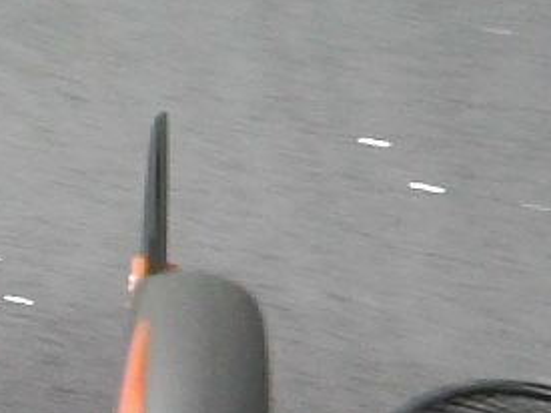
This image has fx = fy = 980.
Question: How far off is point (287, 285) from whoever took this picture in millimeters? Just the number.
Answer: 483

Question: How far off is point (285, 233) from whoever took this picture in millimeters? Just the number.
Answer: 506

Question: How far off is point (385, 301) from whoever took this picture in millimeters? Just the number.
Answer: 462

